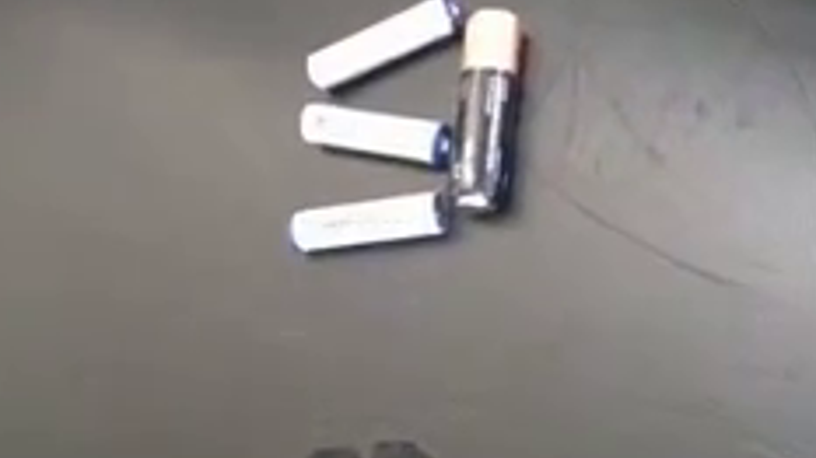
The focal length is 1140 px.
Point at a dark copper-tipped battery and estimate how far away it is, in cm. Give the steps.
Location: (485, 159)
Opposite edges: (481, 215), (494, 13)
Size in the image = √((494 - 481)² + (215 - 13)²) = 202 px
Actual size ≈ 5.2 cm
Distance from the camera = focal length × actual size / size in the image = 1140 × 5.2 / 202 = 29.3 cm
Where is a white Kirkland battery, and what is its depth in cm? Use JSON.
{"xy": [400, 218], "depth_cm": 29.0}
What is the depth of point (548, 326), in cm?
26.8
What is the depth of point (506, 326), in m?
0.275
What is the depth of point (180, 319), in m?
0.329
